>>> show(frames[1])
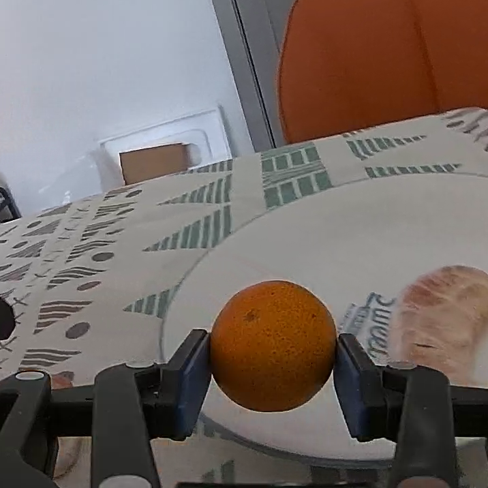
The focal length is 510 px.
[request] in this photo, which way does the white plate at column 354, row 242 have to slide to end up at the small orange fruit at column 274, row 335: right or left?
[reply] left
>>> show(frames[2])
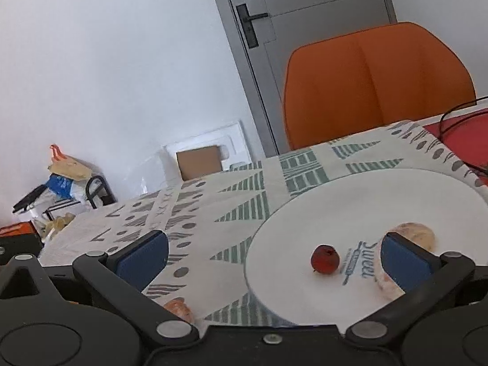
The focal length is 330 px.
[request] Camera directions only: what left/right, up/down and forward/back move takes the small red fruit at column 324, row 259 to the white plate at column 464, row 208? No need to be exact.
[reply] 121 millimeters right, 42 millimeters up, 17 millimeters back
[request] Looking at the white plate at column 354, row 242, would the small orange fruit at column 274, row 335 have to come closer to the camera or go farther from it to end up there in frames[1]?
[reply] farther
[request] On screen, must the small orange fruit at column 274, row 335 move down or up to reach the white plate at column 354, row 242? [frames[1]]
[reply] up
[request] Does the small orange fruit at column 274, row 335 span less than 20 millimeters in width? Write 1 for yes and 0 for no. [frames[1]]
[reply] 0
